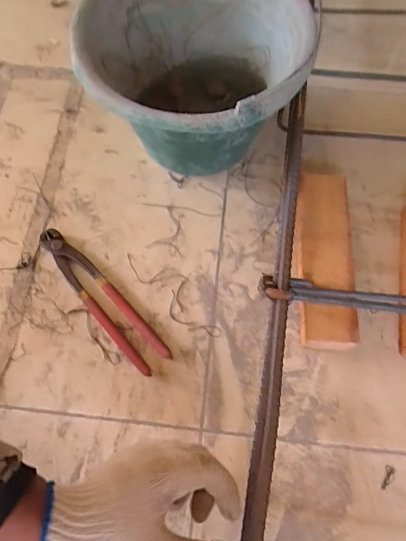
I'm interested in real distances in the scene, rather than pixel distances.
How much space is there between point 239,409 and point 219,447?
47 mm

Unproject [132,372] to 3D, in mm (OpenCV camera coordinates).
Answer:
(-83, 120, 489)

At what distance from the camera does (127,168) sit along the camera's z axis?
598mm

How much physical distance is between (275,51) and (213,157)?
0.532ft

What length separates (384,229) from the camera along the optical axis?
1.838 feet

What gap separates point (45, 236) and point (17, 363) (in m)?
0.162

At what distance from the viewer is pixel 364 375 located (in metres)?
0.484

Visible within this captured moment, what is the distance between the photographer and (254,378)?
19.18 inches

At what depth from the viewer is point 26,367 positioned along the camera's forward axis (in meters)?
0.495

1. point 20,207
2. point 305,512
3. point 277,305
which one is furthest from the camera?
point 20,207

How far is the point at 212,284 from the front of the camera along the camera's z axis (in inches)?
20.98

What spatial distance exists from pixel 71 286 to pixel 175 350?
156 mm

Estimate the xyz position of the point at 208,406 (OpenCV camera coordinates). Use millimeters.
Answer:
(6, 154, 474)

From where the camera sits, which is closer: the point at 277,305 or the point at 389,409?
the point at 277,305

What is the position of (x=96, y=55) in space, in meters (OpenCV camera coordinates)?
(-0.132, -0.268, 0.519)

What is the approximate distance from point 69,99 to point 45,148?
0.103m

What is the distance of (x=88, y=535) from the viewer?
30.4 cm

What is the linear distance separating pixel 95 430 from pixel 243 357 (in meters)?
0.187

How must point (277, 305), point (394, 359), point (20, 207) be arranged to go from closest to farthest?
1. point (277, 305)
2. point (394, 359)
3. point (20, 207)

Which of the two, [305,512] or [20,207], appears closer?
[305,512]

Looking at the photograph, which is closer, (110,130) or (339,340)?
(339,340)

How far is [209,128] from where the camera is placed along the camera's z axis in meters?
0.419

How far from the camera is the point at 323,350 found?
49.0 cm
